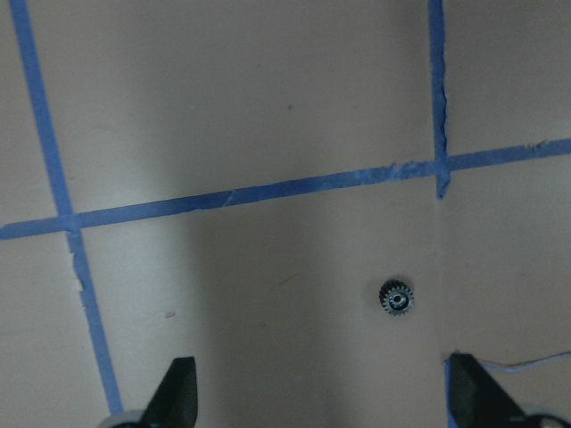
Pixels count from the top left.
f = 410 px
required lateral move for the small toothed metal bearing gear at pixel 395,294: right
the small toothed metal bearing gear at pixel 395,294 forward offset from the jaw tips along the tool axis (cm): 12.1
